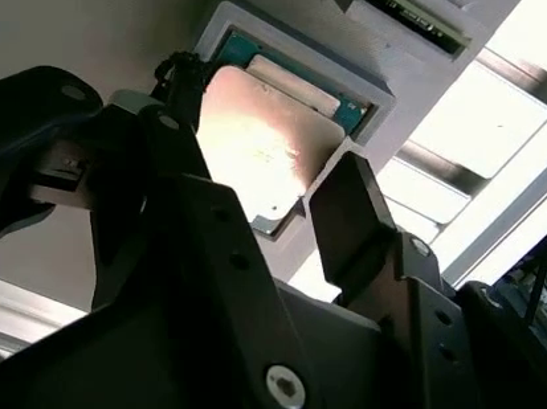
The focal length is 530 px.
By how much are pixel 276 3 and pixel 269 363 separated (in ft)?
0.351

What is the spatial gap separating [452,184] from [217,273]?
138 millimetres

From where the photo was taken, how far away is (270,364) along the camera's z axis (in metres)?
0.069

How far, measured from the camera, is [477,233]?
20.6cm

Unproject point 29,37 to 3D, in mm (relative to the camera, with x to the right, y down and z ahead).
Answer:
(-70, -48, 143)

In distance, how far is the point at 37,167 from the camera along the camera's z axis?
10.1 centimetres

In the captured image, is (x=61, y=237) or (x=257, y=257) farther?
(x=61, y=237)

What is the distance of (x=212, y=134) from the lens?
149 mm

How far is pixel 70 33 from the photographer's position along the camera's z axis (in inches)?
5.66

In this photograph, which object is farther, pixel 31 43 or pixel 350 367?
pixel 31 43

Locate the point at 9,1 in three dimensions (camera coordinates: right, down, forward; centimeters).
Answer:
(-7.4, -5.7, 13.7)

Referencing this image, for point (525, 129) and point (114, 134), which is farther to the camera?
point (525, 129)

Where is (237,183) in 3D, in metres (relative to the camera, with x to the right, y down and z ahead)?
(-0.011, -0.007, 0.159)

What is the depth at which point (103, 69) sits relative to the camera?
0.495 feet

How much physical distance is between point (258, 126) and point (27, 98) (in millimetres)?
68

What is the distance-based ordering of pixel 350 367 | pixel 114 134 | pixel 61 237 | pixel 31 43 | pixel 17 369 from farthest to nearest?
pixel 61 237
pixel 31 43
pixel 114 134
pixel 350 367
pixel 17 369

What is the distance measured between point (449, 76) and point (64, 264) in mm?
148

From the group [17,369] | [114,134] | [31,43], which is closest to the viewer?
[17,369]

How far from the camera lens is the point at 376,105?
0.495 ft

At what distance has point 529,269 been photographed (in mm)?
1262

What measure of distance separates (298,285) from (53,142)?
5.31 inches

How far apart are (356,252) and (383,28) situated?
0.183 ft

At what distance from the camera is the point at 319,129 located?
0.151 m
